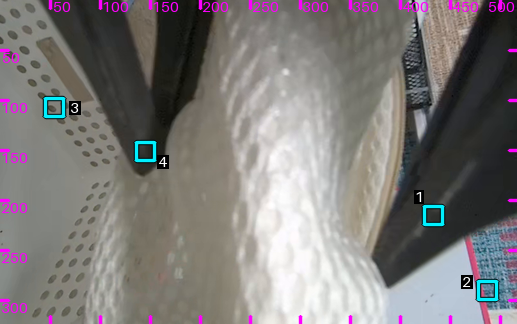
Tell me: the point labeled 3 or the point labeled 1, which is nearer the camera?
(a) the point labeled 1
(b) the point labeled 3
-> (a)
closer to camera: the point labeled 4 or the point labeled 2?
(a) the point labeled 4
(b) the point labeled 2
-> (a)
